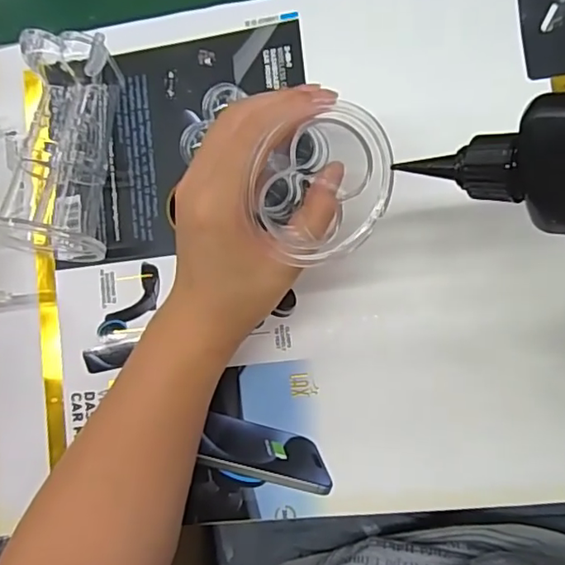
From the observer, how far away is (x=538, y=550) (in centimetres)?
42.0

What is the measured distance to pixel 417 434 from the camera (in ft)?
1.112

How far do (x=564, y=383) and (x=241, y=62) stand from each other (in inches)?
11.38

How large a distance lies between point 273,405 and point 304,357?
37 millimetres

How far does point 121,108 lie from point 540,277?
0.294 m

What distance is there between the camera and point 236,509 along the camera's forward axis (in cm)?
35.6

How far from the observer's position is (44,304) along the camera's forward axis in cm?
39.5

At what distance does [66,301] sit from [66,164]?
0.295 ft

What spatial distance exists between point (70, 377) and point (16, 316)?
56 millimetres

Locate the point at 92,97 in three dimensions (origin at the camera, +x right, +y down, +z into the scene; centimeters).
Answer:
(-12.3, -12.1, 38.4)

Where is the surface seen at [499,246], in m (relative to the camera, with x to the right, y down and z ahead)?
(0.134, -0.022, 0.338)

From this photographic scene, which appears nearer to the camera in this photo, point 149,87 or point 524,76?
point 524,76

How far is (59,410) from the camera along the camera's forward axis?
0.384 meters

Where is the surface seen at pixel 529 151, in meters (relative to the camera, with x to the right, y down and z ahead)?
(0.089, -0.046, 0.196)

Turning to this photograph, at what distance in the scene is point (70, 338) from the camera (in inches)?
15.23

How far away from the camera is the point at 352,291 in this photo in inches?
13.80

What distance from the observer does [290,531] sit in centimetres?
47.3

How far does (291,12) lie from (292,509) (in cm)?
31.9

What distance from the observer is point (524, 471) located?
325 millimetres
